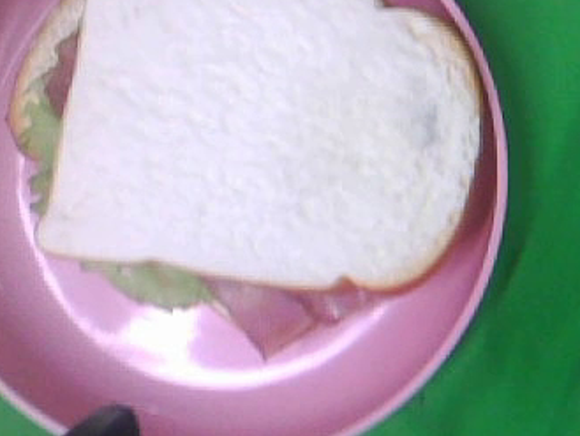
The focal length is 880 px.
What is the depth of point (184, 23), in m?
0.280
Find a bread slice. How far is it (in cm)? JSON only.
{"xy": [274, 126], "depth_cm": 28.0}
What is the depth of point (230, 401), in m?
0.322
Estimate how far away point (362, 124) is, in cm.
28.0
